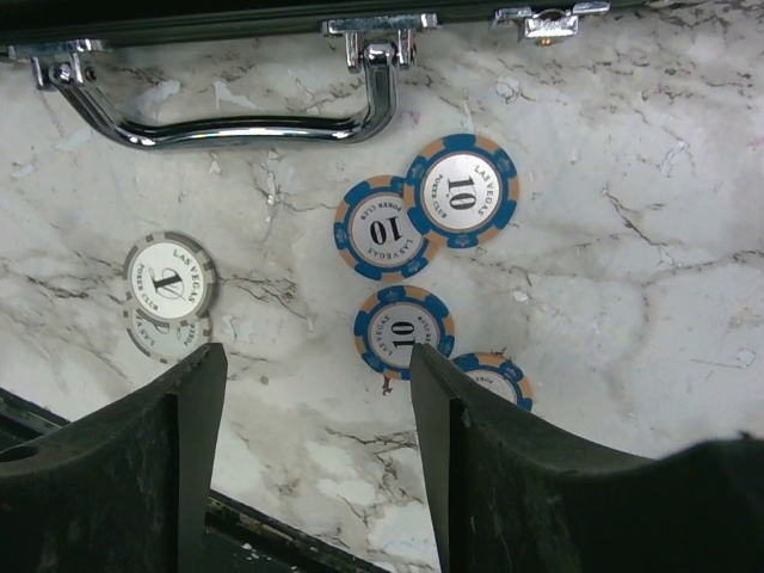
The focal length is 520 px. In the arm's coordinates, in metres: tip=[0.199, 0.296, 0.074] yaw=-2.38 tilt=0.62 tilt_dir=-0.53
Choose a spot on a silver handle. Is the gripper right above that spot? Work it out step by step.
Silver handle: at (239, 130)
Spot straight below the gripper: (355, 295)
Offset right in the picture ≈ -0.039 m
Offset up in the picture ≈ 0.063 m
Picture right, in the arm's axes = (cos(yaw), sin(yaw)) = (cos(-2.38), sin(-2.38)) = (-0.724, -0.690)
Picture up, in the arm's axes = (-sin(yaw), cos(yaw)) = (0.690, -0.724)
Move = offset right × picture right + offset up × picture up = -0.039 × (-0.724, -0.690) + 0.063 × (0.690, -0.724) = (0.072, -0.019) m
Target = tip + move = (0.199, 0.296) + (0.072, -0.019) = (0.271, 0.277) m
Distance to move = √(0.072² + (-0.019)²) = 0.074 m
Lined up (within 0.02 m)? 0.074 ≥ 0.02, so no
